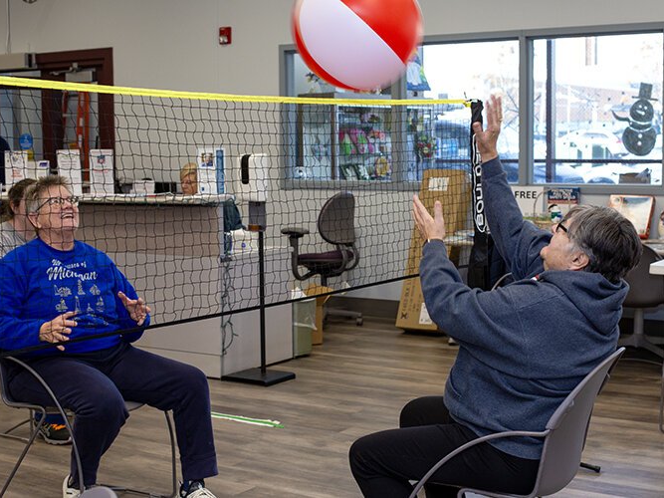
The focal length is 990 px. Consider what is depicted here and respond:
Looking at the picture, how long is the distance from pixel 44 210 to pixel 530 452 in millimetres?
2026

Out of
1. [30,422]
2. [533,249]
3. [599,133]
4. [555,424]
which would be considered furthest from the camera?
[599,133]

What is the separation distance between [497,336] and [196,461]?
1522 mm

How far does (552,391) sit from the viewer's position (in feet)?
8.46

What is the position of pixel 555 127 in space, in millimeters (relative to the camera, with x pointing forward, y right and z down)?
(7454, 1683, -909)

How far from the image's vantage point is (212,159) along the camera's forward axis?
18.5ft

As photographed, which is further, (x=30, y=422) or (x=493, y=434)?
(x=30, y=422)

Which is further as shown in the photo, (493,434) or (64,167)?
(64,167)

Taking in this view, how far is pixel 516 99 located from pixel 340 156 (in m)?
1.49

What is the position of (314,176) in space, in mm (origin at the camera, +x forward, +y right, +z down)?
(8093, -147, -590)

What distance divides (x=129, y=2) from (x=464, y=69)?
3.25 metres

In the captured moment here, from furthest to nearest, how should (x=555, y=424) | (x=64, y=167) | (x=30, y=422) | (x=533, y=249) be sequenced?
1. (x=64, y=167)
2. (x=30, y=422)
3. (x=533, y=249)
4. (x=555, y=424)

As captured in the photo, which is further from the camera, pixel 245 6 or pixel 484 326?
pixel 245 6

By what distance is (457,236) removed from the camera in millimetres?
7240

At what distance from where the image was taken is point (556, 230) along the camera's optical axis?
2.71 meters

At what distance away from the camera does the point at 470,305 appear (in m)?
2.55

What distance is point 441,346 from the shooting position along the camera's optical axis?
22.4 ft

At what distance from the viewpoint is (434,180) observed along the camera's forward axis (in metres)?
7.57

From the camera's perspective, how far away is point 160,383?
3.58 metres

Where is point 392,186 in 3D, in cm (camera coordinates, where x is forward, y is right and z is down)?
(792, 49, -50)

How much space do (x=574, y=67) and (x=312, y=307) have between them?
2687 mm

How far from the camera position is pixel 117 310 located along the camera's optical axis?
12.3ft

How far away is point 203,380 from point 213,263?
2.17 meters
